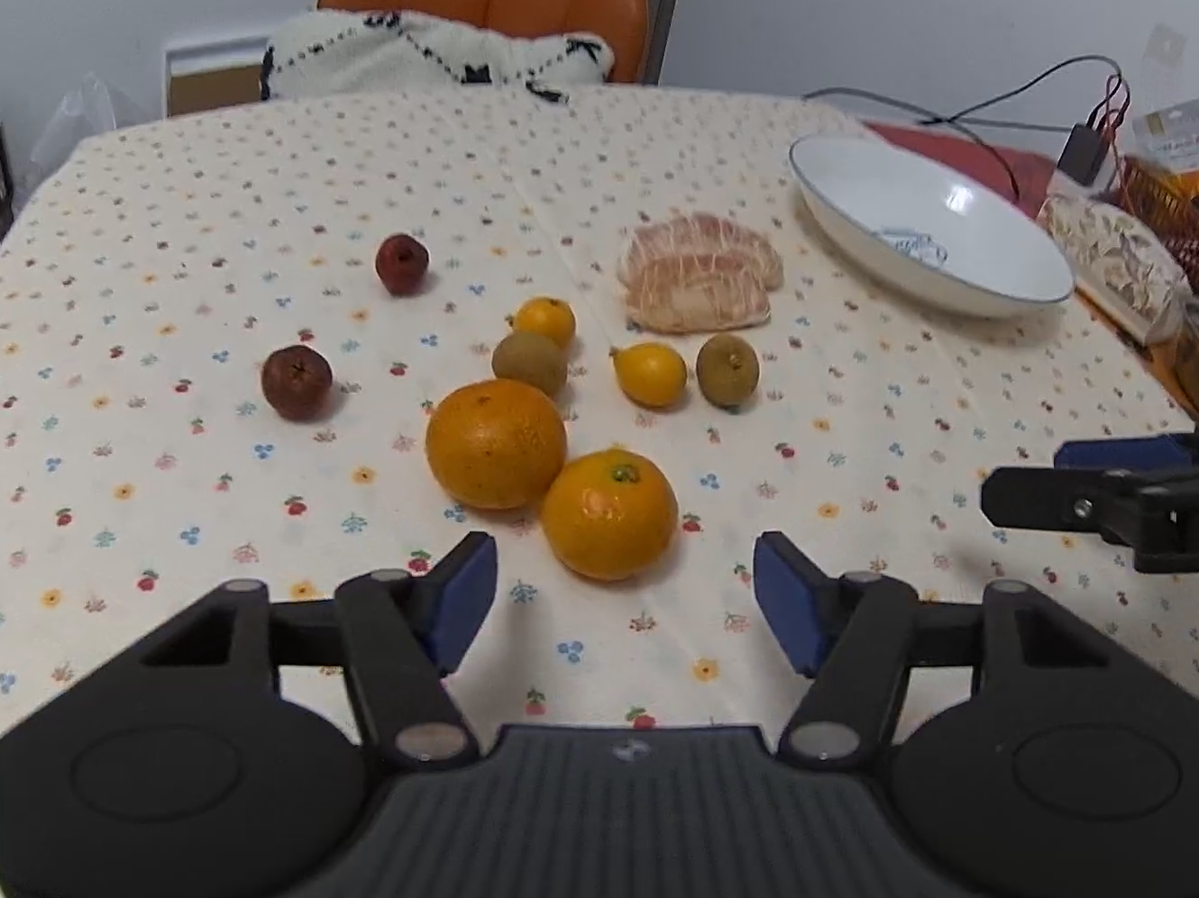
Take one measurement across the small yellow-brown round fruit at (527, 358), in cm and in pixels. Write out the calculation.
True size: about 2.8 cm
Edge pixels: (495, 347), (566, 373)
Size in the image = sqrt((566 - 495)^2 + (373 - 347)^2) = 76 px
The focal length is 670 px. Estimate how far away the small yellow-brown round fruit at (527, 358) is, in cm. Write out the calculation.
Distance = focal length * true size / size in the image = 670 * 2.8 / 76 = 24.7 cm
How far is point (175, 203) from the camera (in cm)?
31.6
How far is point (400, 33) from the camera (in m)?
0.753
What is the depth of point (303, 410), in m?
0.217
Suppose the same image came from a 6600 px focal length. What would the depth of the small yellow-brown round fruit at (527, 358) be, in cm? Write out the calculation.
Distance = focal length * true size / size in the image = 6600 * 2.8 / 76 = 243.2 cm
